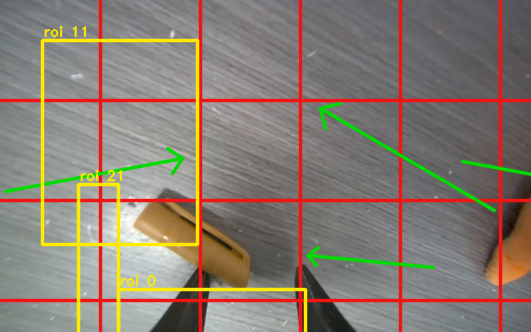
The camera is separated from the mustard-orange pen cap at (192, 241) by 9 cm.
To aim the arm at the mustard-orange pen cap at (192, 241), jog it 3 cm to the left and 2 cm up.
